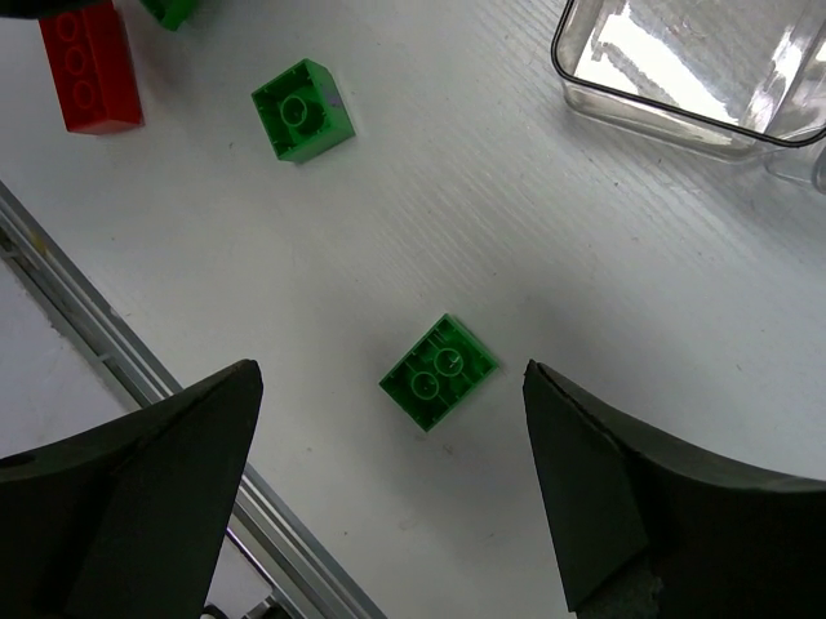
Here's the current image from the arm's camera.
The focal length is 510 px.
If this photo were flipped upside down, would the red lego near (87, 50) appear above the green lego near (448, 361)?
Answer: no
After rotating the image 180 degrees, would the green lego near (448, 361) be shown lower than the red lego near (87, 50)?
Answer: no
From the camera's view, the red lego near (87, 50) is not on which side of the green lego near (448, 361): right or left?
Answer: right
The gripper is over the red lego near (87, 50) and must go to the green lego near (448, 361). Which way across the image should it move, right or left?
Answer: right
